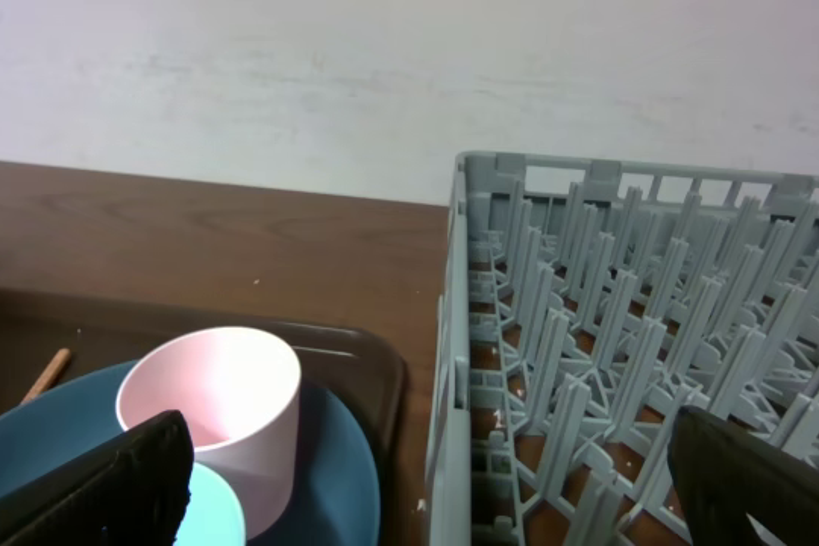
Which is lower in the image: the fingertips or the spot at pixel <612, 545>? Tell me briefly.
In the image, the spot at pixel <612, 545> appears lower than the fingertips.
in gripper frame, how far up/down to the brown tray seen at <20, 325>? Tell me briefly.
It's 0.121 metres down.
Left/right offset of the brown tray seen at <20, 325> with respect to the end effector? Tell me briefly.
Probably 0.305 metres left.
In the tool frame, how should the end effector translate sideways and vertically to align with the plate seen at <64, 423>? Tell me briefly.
The gripper should go 0.183 metres left and 0.105 metres down.
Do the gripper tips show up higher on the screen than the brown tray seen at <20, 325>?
No.
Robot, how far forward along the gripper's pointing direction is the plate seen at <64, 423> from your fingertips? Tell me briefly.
0.122 metres along the approach axis.
